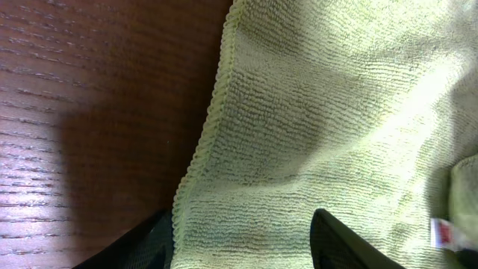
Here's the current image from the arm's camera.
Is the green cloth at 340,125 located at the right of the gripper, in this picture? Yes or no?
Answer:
Yes
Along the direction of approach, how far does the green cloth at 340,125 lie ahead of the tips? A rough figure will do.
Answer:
0.05 m from the fingertips.
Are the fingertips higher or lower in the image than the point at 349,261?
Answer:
In the image, the fingertips appear higher than the point at 349,261.
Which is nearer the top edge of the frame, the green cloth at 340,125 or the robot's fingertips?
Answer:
The green cloth at 340,125 is nearer the top of the frame than the robot's fingertips.
